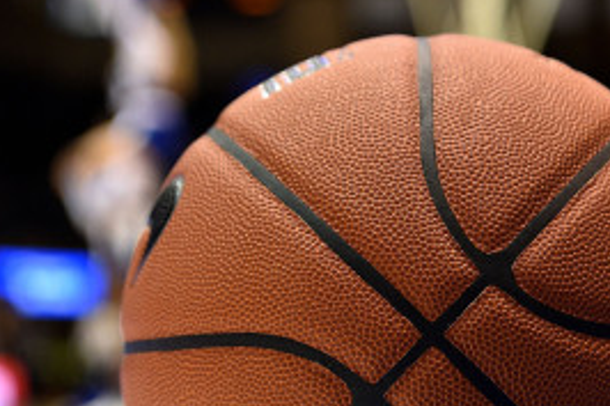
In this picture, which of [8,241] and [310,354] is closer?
[310,354]

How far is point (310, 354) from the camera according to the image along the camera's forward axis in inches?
83.1

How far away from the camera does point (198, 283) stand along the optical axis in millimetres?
2229

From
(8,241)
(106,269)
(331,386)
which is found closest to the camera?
(331,386)

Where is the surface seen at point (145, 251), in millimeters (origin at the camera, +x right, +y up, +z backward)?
(-218, -67, -2393)

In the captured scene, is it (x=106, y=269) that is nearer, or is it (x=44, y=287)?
(x=106, y=269)

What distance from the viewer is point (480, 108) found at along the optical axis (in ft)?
7.28

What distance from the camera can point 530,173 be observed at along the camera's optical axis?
2161mm

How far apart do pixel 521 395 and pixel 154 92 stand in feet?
19.9

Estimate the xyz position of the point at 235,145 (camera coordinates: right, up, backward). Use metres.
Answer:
(-0.09, 0.08, -2.31)

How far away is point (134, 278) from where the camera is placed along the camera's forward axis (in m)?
2.41

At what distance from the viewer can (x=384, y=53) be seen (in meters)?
2.34

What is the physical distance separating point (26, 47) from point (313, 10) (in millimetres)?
4159

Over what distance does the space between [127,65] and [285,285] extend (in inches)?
236

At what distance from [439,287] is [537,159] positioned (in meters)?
0.23

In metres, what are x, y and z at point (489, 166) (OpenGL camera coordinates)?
(0.23, 0.05, -2.16)

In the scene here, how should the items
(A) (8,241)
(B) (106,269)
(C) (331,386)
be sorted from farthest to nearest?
1. (A) (8,241)
2. (B) (106,269)
3. (C) (331,386)

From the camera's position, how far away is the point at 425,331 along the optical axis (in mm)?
2076

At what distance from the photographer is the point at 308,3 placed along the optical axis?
2270cm

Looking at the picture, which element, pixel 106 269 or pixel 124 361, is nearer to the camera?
pixel 124 361

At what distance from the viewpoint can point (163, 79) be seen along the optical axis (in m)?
8.06

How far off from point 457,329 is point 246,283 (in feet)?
0.91

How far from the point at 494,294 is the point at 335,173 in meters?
0.26
